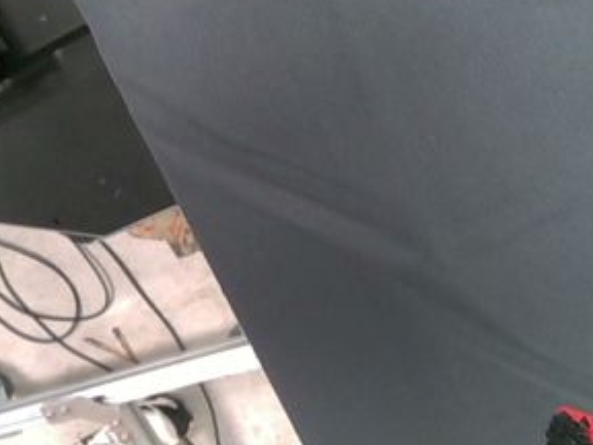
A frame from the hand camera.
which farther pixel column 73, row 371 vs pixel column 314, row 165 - pixel column 73, row 371
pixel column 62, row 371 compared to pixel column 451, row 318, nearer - pixel column 451, row 318
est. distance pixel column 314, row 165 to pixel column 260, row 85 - 28 millimeters
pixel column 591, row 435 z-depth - 92 millimeters
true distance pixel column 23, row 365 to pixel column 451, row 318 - 1382 millimeters
